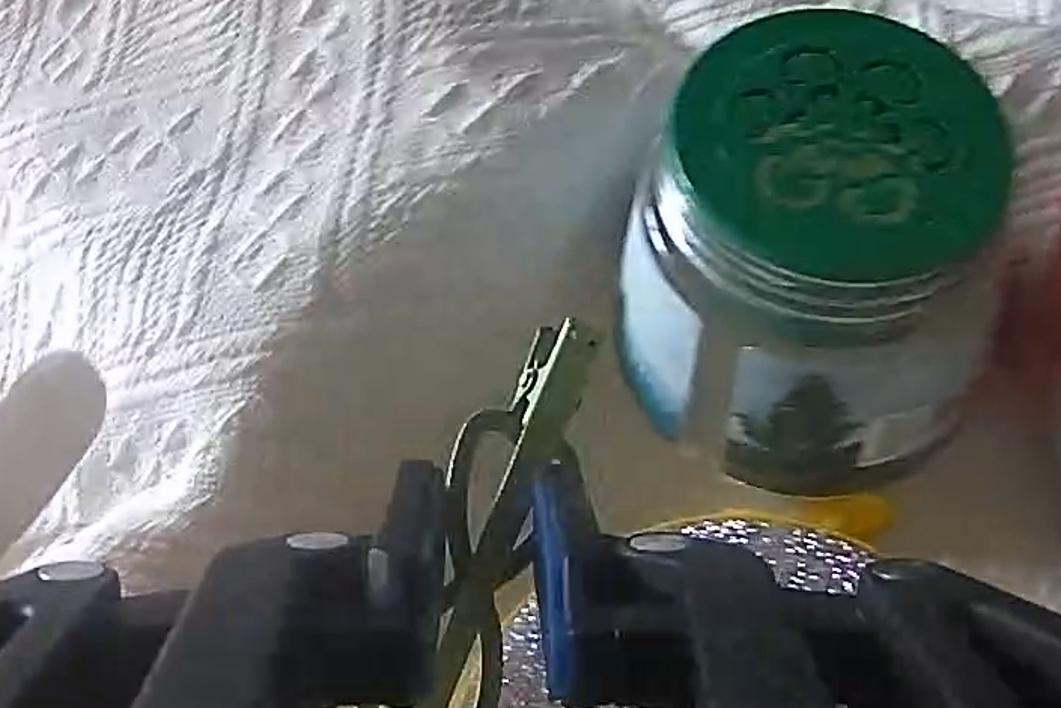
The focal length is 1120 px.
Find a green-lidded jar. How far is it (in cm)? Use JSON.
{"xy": [807, 270], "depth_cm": 18.1}
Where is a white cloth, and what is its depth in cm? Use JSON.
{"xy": [255, 11], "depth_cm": 28.0}
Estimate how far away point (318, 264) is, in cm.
23.9
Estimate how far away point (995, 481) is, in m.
0.226
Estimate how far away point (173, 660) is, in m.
0.072
